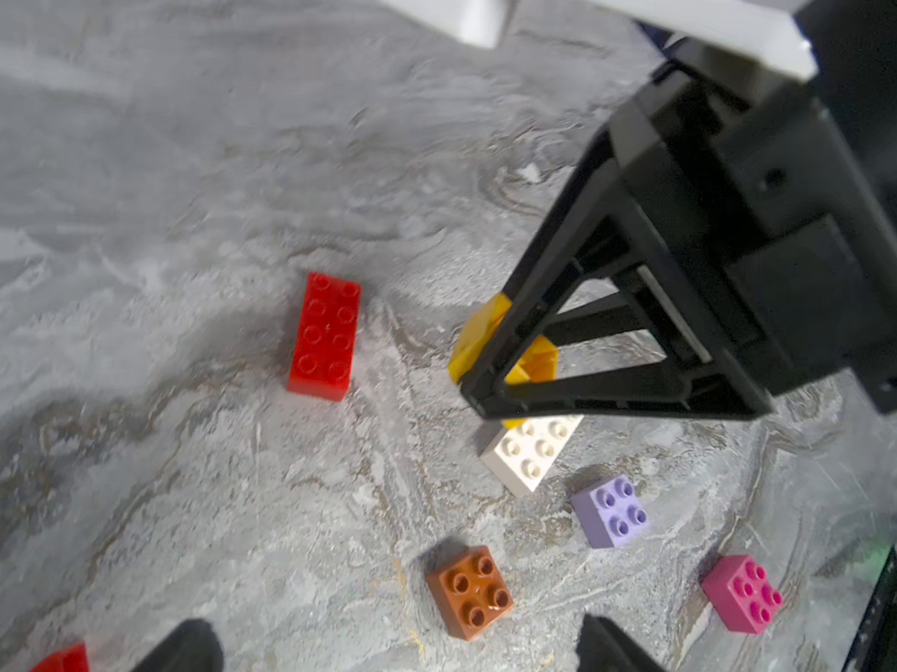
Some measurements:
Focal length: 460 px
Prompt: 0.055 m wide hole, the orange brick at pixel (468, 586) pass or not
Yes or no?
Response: yes

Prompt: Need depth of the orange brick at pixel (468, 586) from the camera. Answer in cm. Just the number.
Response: 22.7

